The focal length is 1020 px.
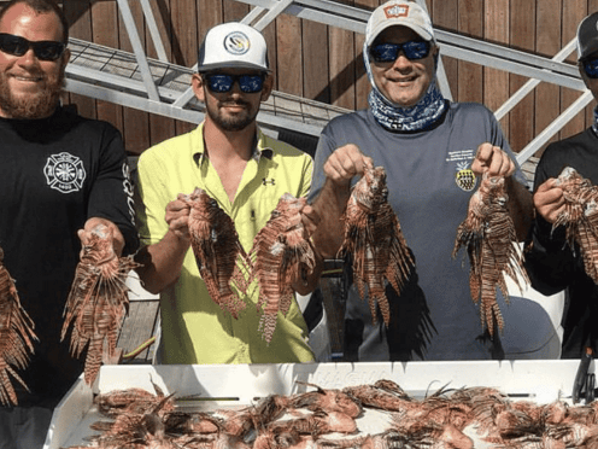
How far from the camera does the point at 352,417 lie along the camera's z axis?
3531 mm

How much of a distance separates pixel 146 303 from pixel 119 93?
1.85 meters

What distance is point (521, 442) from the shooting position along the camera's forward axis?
321 centimetres

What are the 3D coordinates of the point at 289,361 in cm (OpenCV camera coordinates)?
(-4, 55, 412)

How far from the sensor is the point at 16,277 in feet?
12.6

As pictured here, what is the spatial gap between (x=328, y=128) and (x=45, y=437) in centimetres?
161

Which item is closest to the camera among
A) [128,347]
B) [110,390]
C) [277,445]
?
[277,445]

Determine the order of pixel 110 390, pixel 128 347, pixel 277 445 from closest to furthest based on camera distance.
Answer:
pixel 277 445
pixel 110 390
pixel 128 347

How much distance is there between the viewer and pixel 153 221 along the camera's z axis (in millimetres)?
4015

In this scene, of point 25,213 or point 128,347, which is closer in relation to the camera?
point 25,213

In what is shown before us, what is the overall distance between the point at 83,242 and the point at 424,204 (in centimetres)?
123

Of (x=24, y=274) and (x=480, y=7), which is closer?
(x=24, y=274)

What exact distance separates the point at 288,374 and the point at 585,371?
1061 millimetres

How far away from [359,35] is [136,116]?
1881mm

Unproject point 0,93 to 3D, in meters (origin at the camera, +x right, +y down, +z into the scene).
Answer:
(-1.12, -0.49, 3.86)

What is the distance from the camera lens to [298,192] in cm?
413

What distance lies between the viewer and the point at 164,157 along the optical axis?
13.4 ft

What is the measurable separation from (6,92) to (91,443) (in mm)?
1353

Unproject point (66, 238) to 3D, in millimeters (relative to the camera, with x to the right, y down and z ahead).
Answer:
(-864, 51, 3854)

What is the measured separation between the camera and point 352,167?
11.5 ft

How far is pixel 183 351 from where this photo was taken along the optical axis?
4085 mm

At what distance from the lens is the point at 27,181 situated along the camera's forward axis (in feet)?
12.4

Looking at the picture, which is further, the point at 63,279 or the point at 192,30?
the point at 192,30
